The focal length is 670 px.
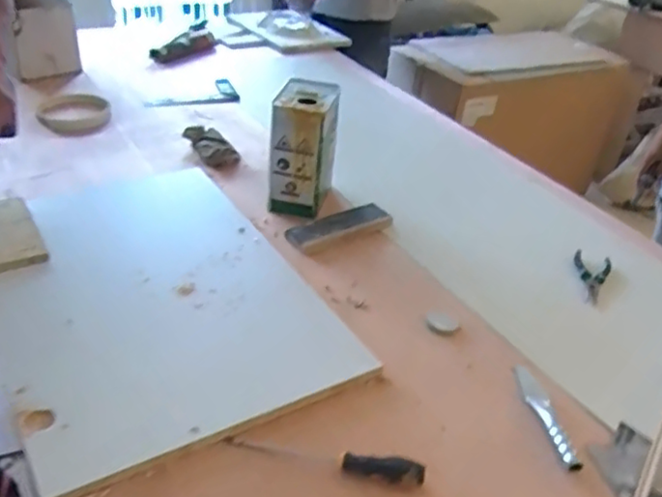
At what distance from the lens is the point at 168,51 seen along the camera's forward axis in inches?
78.85

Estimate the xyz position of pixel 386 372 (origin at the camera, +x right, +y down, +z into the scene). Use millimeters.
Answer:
(80, 181, 968)

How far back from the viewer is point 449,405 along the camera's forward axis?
931mm

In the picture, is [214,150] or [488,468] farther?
[214,150]

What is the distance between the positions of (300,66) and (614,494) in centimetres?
167.5

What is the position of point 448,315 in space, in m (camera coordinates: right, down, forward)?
(0.193, 0.110, 1.092)

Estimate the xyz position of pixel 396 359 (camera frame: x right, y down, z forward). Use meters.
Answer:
(0.100, 0.168, 1.011)

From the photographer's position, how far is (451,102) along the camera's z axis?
2467mm

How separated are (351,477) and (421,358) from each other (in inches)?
10.20

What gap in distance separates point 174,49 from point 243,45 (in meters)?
0.256

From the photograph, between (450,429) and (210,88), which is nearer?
(450,429)

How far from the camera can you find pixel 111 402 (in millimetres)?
1022

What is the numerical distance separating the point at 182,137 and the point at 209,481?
92.1 cm

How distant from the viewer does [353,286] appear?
1154 mm

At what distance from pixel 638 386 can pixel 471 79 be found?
1.463 meters

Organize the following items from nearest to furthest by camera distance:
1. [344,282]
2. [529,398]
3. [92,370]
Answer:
[529,398]
[92,370]
[344,282]

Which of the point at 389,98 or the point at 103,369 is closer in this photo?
the point at 103,369

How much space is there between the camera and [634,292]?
4.354ft

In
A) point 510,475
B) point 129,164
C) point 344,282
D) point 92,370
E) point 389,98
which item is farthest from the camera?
point 389,98

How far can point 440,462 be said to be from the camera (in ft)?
2.768

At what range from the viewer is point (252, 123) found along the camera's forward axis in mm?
1681

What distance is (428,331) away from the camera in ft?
3.511

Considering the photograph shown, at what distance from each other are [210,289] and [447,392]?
1.352 feet
